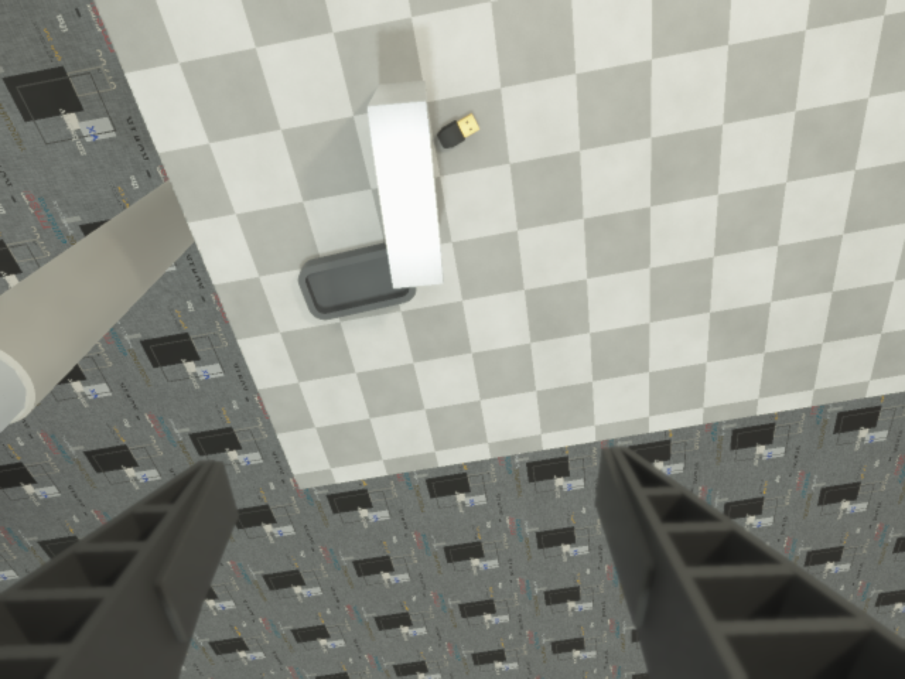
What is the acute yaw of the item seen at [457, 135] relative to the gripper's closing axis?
around 27 deg
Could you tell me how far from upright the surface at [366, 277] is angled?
around 90 deg
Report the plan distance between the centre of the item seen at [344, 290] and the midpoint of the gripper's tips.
around 110 millimetres
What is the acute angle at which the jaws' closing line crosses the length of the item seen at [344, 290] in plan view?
around 11 deg
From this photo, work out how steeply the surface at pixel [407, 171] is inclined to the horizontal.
around 0 deg
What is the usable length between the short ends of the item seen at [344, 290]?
around 79 millimetres
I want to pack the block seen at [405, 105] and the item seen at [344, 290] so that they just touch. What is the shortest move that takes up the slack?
around 7 millimetres
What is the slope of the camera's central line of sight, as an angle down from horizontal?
around 60 deg
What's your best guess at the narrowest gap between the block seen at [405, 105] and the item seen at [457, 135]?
around 5 millimetres
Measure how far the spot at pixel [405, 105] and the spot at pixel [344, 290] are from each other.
around 192 millimetres
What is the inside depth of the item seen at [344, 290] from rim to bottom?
around 10 millimetres
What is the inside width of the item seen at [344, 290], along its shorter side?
around 37 millimetres
